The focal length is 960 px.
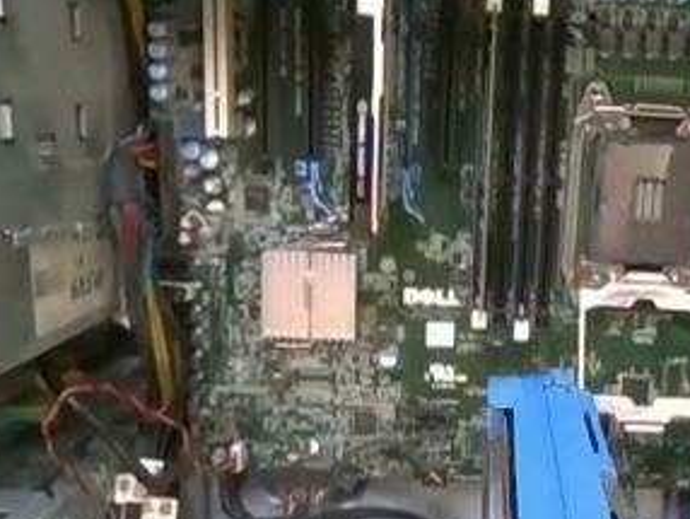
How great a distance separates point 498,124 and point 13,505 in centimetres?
26.3

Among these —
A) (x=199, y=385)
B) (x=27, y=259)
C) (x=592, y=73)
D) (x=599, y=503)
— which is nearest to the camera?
(x=599, y=503)

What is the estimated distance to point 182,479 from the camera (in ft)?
1.647

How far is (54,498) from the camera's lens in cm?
39.1

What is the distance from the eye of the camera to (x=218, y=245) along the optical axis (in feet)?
1.565

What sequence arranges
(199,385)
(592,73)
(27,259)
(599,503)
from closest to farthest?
(599,503)
(27,259)
(592,73)
(199,385)

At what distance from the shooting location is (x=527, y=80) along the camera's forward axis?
447 millimetres

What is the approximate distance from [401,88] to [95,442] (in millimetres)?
207

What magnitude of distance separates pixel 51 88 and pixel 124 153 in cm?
3.8

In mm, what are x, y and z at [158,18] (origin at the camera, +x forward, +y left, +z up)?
(462, 82, 106)

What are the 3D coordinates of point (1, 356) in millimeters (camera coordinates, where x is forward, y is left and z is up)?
(353, 119, -35)

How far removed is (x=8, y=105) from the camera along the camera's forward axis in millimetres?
352

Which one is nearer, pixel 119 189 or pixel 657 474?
pixel 119 189

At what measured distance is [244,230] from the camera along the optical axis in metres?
0.475

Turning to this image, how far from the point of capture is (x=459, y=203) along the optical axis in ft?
1.515

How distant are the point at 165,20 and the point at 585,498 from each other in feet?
1.172

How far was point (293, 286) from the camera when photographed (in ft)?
1.549

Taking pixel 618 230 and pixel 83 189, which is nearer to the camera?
pixel 83 189

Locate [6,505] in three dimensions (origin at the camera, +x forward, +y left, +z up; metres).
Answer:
(0.373, 0.128, -0.094)

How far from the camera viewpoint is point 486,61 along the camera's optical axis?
17.66 inches

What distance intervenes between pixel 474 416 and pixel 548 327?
0.060m

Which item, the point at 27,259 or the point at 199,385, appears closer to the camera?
the point at 27,259

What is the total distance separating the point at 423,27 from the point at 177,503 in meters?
0.269
